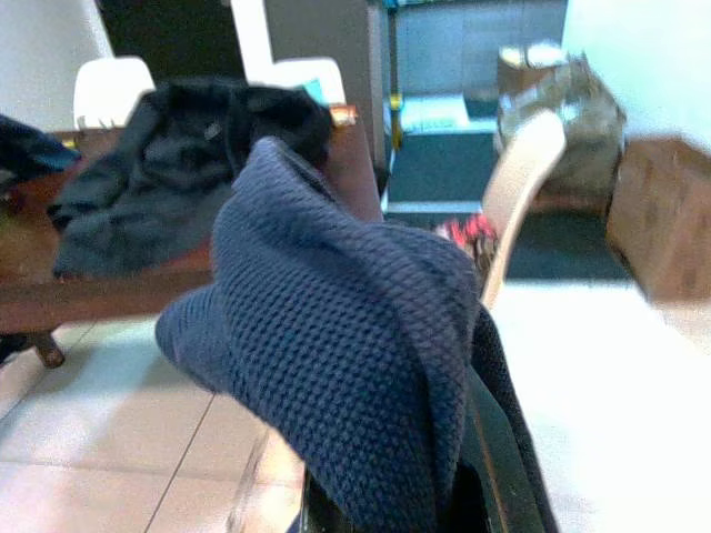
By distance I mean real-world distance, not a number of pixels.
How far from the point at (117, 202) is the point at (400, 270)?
0.536 m
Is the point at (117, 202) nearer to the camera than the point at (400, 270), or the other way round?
the point at (400, 270)
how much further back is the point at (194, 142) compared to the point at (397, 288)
0.516 m
